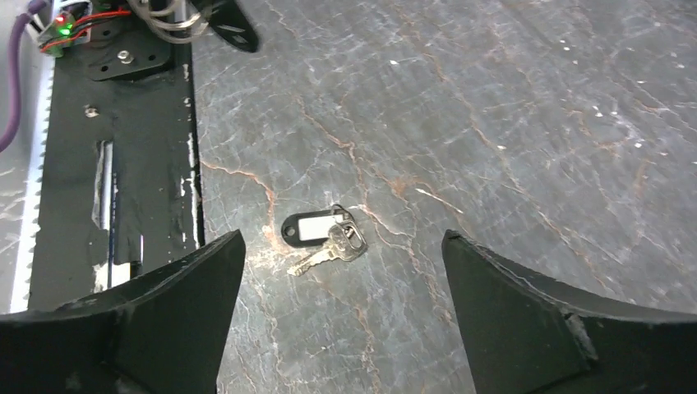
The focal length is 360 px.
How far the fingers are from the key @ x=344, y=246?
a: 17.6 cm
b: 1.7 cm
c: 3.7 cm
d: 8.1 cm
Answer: d: 8.1 cm
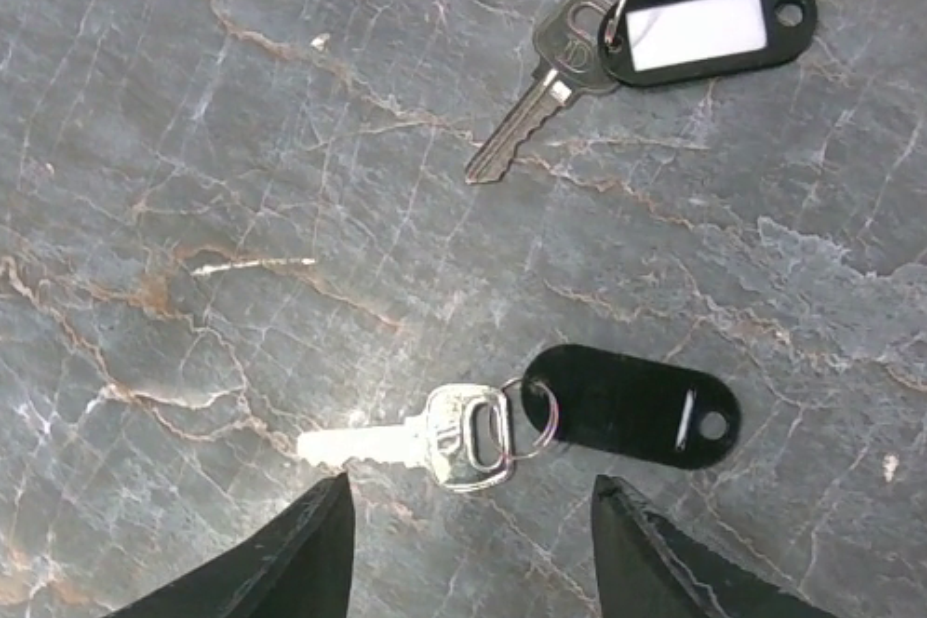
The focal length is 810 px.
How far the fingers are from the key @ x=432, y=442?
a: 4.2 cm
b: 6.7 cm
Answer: a: 4.2 cm
